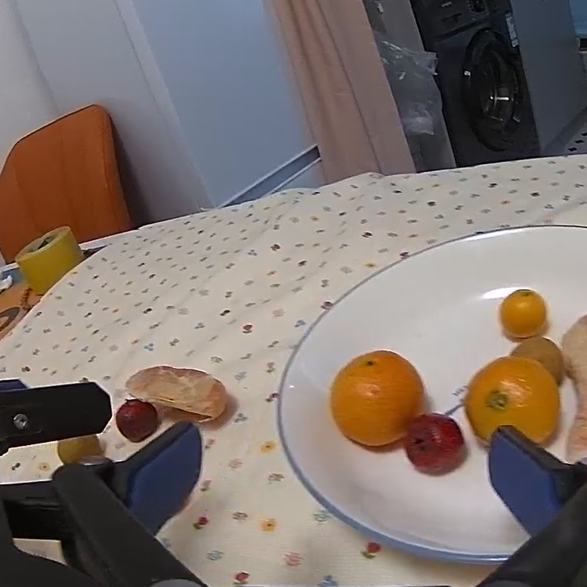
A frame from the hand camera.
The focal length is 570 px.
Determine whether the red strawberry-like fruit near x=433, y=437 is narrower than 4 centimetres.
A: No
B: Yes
B
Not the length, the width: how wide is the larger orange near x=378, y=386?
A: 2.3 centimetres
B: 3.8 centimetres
B
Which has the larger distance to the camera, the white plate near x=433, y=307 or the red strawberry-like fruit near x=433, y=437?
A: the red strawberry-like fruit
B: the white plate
B
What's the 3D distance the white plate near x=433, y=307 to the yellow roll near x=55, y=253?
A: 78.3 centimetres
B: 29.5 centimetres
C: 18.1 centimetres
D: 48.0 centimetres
D
